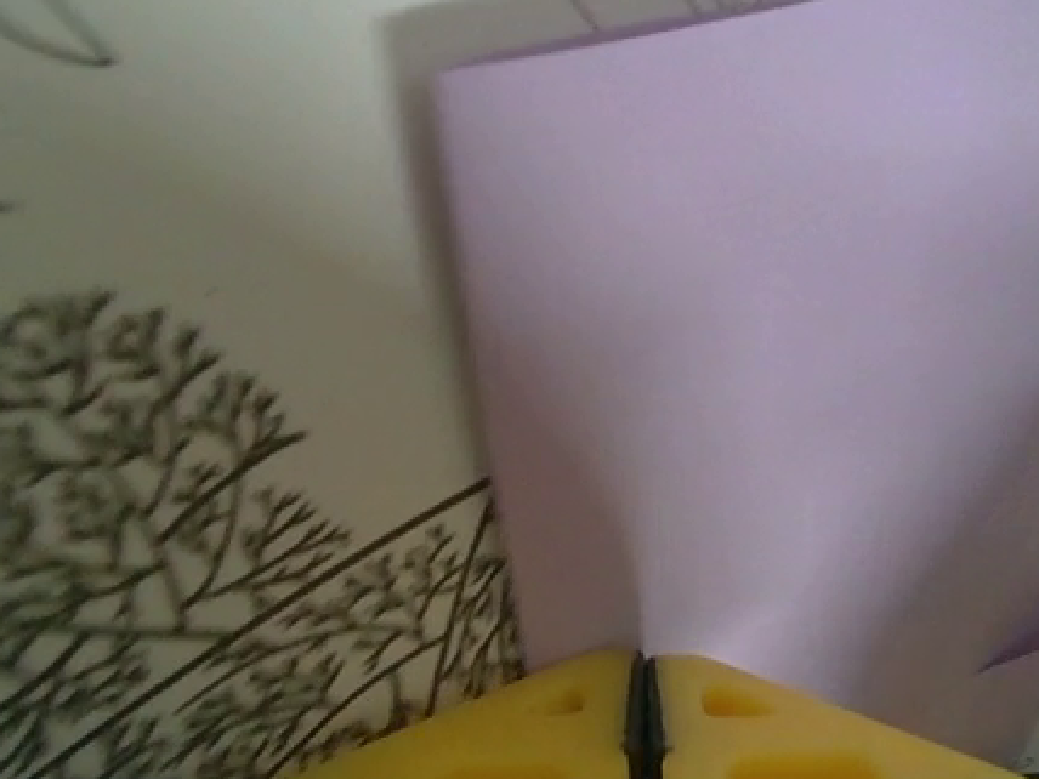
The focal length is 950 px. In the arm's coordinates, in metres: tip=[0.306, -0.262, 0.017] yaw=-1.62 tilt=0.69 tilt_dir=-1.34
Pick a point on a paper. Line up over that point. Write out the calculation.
Paper: pixel (790, 258)
Where the gripper would land: (628, 684)
Gap right in the image ≈ 0.020 m
Gap up in the image ≈ 0.041 m
Image right, in the arm's axes = (cos(yaw), sin(yaw)) = (cos(-1.62), sin(-1.62)) = (-0.049, -0.999)
Image up, in the arm's axes = (-sin(yaw), cos(yaw)) = (0.999, -0.049)
Move = gap right · image right + gap up · image up = 0.020 · (-0.049, -0.999) + 0.041 · (0.999, -0.049) = (0.040, -0.022) m
Goal = tip + move = (0.306, -0.262) + (0.040, -0.022) = (0.346, -0.284) m
Distance to move = √(0.040² + (-0.022)²) = 0.046 m
Lined up before the move (within 0.02 m)? 0.046 ≥ 0.02, so no
